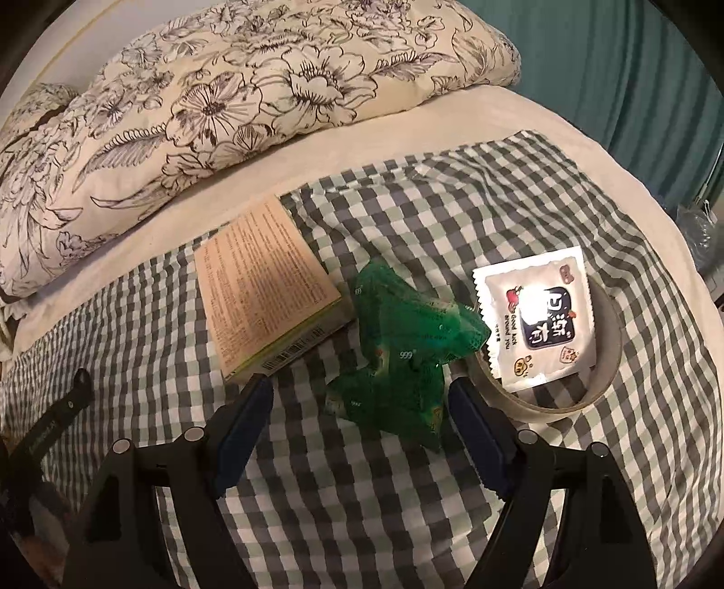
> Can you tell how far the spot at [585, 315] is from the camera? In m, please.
0.108 metres.
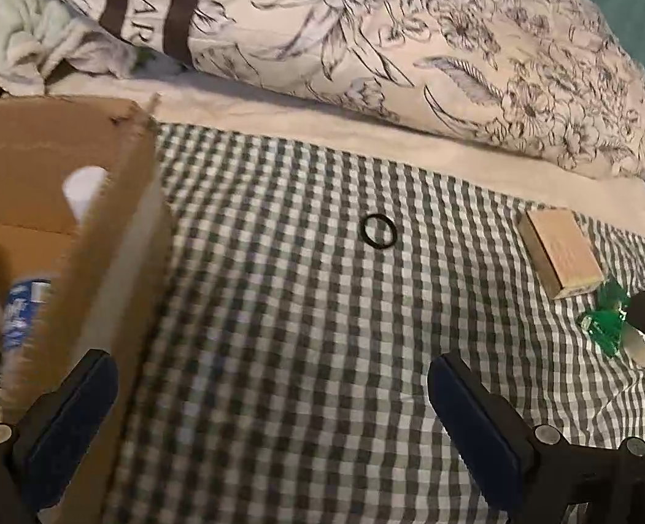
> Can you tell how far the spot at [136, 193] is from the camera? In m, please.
0.188 metres.
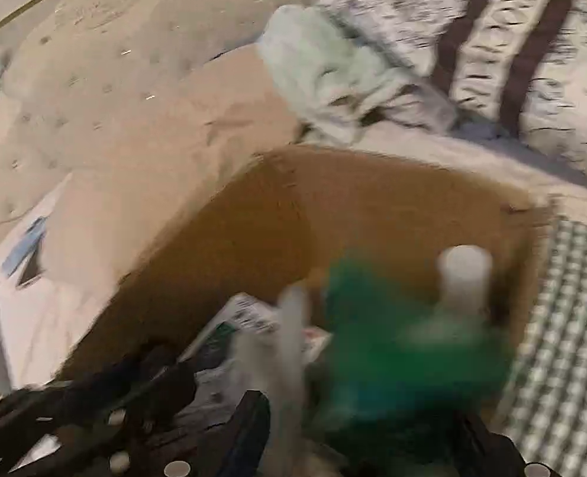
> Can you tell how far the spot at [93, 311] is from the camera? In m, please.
0.435 metres.
